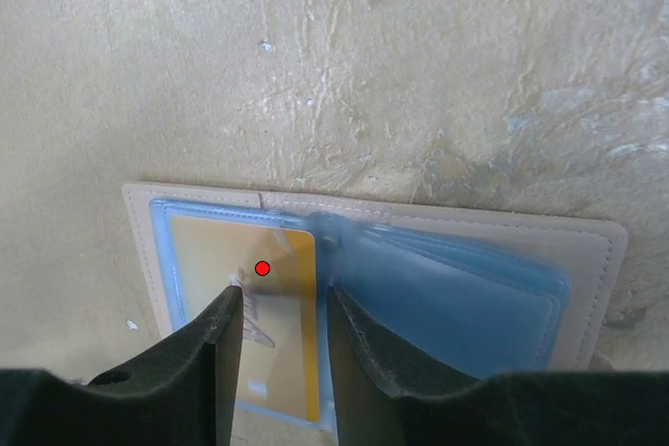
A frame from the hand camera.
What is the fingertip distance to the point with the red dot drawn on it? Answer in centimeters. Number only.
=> 1.5
